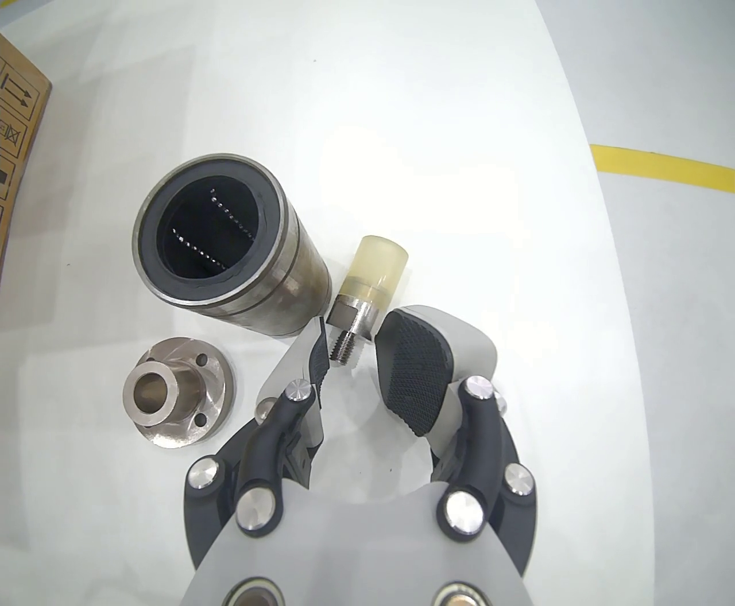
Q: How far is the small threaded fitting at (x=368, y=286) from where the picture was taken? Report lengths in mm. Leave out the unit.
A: 132
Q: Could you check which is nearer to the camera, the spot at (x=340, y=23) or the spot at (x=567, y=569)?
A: spot at (x=567, y=569)
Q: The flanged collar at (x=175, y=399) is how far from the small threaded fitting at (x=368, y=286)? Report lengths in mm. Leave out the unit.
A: 99
